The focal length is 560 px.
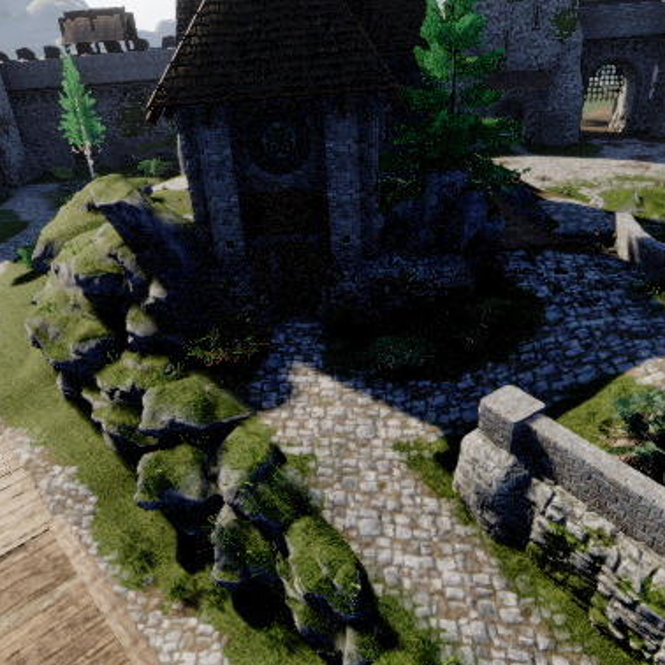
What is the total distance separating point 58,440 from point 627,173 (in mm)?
40836

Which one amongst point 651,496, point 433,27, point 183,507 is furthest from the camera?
point 433,27

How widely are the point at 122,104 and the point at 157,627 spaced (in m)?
53.5

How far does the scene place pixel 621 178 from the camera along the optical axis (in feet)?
132

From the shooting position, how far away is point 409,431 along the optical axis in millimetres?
15241

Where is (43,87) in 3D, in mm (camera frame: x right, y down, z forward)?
(-28579, -24199, 53162)

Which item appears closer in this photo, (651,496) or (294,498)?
(651,496)

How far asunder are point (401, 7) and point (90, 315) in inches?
781

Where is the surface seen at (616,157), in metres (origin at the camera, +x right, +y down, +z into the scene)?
(22.86, -14.26, 46.11)

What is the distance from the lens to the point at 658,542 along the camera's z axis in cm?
1041

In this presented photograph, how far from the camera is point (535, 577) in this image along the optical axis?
12.4m

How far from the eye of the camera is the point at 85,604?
7087 mm

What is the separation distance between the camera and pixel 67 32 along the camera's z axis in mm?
51582

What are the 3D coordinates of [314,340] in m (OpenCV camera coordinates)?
(-0.66, 0.23, 18.47)

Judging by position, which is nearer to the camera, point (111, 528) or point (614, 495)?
point (614, 495)

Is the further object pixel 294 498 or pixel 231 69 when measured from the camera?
pixel 231 69

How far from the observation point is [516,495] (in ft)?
40.6

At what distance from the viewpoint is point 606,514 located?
36.8 feet

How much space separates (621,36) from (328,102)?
47703mm

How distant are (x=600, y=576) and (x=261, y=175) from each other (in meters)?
13.5

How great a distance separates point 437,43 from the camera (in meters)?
17.4

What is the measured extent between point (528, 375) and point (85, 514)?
12.9m

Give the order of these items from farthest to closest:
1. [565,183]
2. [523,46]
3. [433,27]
[523,46]
[565,183]
[433,27]
